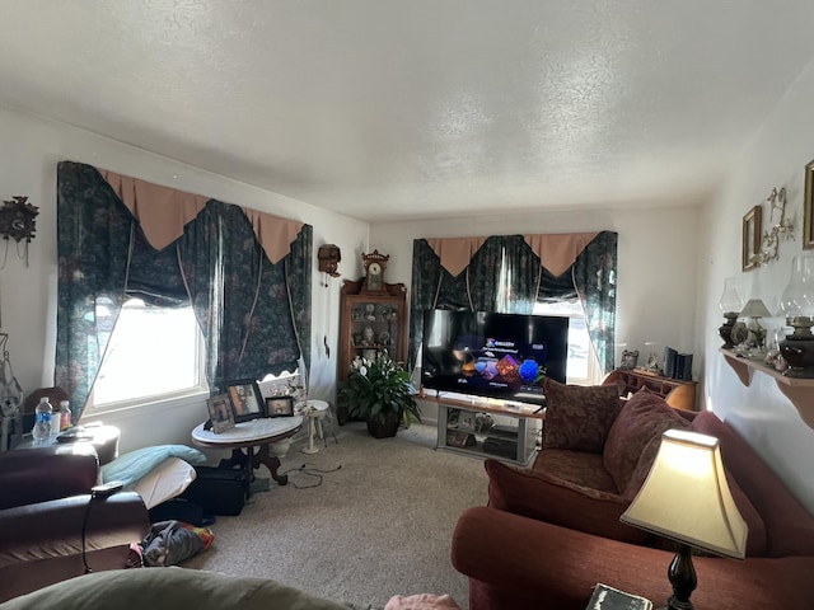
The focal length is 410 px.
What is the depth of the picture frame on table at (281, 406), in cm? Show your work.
Edge pixels: (265, 406), (294, 406)
Actual size ~ 23.2 cm
Size in pixels = 294 - 265 = 29 px
Distance from the camera = focal length * actual size / size in pixels = 410 * 23.2 / 29 = 328.0 cm
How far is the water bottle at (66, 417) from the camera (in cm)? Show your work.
Edge pixels: (64, 400), (65, 431)
Actual size ~ 17.2 cm
Size in pixels = sqrt((65 - 64)**2 + (431 - 400)**2) = 31 px
Distance from the camera = focal length * actual size / size in pixels = 410 * 17.2 / 31 = 227.5 cm
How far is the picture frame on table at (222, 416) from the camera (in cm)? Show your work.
Edge pixels: (217, 394), (223, 432)
Actual size ~ 28.0 cm
Size in pixels = sqrt((223 - 217)**2 + (432 - 394)**2) = 38 px
Distance from the camera = focal length * actual size / size in pixels = 410 * 28.0 / 38 = 302.1 cm
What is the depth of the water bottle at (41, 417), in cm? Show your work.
Edge pixels: (44, 396), (40, 443)
Actual size ~ 24.2 cm
Size in pixels = sqrt((44 - 40)**2 + (443 - 396)**2) = 47 px
Distance from the camera = focal length * actual size / size in pixels = 410 * 24.2 / 47 = 211.1 cm
